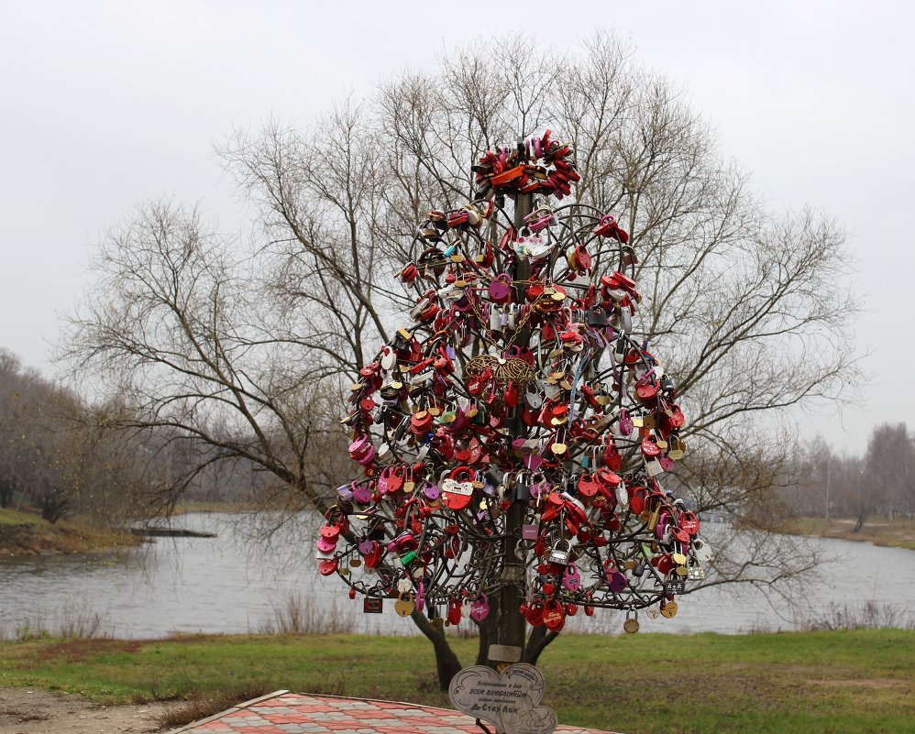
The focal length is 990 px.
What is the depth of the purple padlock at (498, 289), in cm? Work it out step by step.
Endpoints: (502, 273), (502, 305)
Physical span: about 17.8 cm
Span in pixels = 305 - 273 = 32 px
Depth = focal length * physical span / span in pixels = 990 * 17.8 / 32 = 550.7 cm
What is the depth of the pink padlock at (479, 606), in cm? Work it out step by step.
Endpoints: (480, 594), (480, 622)
Physical span: about 15.3 cm
Span in pixels = 622 - 594 = 28 px
Depth = focal length * physical span / span in pixels = 990 * 15.3 / 28 = 541.0 cm
